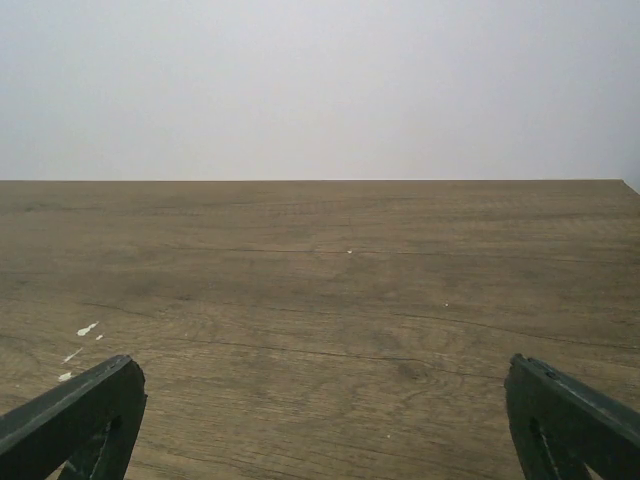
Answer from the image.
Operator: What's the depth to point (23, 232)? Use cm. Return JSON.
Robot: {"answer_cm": 44.8}
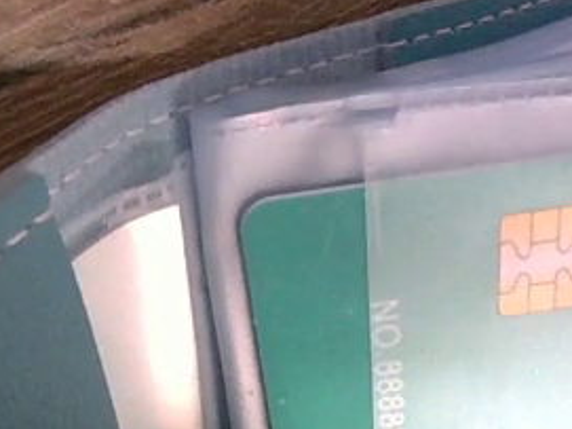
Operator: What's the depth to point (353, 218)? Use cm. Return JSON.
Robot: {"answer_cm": 7.4}
